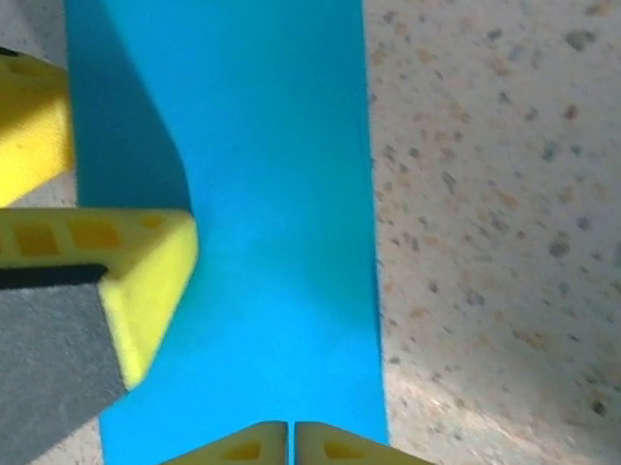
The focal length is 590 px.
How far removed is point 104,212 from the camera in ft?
0.414

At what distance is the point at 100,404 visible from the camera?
125mm

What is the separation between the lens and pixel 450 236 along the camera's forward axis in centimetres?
11.5

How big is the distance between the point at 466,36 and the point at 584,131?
0.028 m

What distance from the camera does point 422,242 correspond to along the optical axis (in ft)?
0.392

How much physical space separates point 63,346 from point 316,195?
0.062 meters

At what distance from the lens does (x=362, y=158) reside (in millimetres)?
127

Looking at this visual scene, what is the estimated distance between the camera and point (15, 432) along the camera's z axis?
116 mm

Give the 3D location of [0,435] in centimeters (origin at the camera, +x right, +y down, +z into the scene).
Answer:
(-6.2, 4.1, 11.4)

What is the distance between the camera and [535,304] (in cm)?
10.5

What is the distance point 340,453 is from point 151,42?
0.118m

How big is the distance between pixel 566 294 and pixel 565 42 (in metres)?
0.042

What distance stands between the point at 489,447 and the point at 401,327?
0.093ft

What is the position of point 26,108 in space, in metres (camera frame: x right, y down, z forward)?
(-0.085, -0.037, 0.170)

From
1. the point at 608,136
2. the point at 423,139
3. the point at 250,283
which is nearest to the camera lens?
the point at 608,136

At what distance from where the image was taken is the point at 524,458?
4.27 inches

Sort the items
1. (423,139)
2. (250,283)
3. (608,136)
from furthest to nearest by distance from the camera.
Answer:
(250,283) > (423,139) > (608,136)

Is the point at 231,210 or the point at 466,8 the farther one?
the point at 231,210

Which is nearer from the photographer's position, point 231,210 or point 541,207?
point 541,207

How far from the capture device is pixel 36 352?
10.7 cm

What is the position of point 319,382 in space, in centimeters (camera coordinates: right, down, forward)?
(0.2, 3.5, 13.7)
